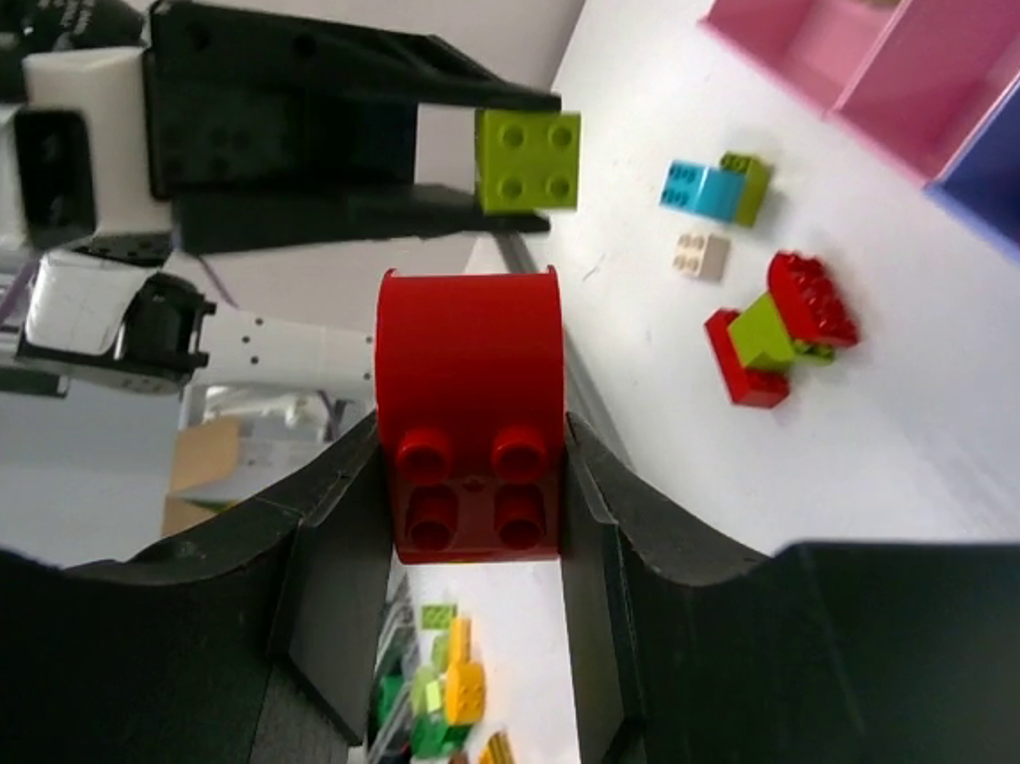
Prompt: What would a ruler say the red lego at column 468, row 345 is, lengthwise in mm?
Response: About 51 mm.

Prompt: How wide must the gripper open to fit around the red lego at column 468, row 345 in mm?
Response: About 31 mm.

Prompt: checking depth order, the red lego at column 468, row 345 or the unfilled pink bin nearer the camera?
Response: The red lego.

